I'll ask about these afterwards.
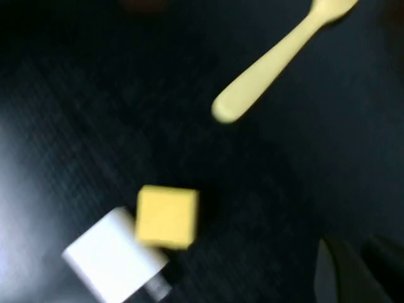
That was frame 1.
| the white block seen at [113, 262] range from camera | 10.4 in |
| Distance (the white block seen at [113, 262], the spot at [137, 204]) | 2.0 in |
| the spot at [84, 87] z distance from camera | 12.1 in |
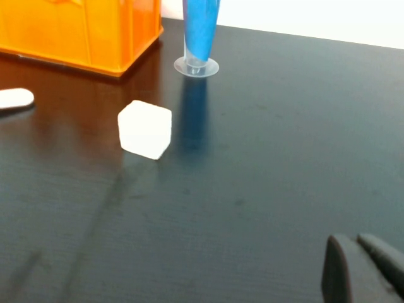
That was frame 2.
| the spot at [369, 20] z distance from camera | 22.2 in |
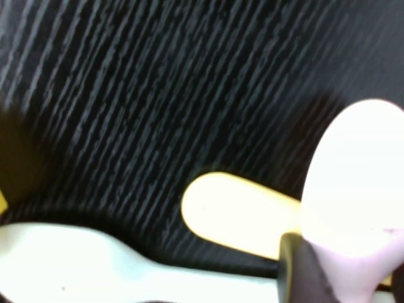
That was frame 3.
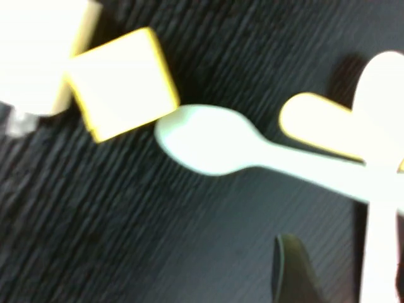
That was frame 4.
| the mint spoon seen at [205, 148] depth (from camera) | 8.0 in |
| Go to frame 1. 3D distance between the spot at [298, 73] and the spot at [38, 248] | 9.6 in |
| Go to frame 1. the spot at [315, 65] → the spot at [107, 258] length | 8.4 in |
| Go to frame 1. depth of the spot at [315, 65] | 11.9 in |
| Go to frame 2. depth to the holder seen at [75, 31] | 15.9 in |
